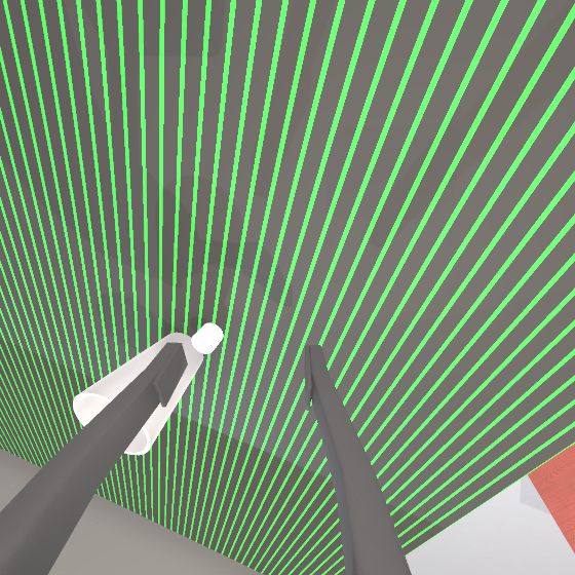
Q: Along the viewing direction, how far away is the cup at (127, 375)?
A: 7.1 inches
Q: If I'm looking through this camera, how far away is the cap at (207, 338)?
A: 8.3 inches
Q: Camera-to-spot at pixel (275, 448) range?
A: 11.2 inches
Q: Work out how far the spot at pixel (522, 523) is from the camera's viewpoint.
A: 55.4 inches
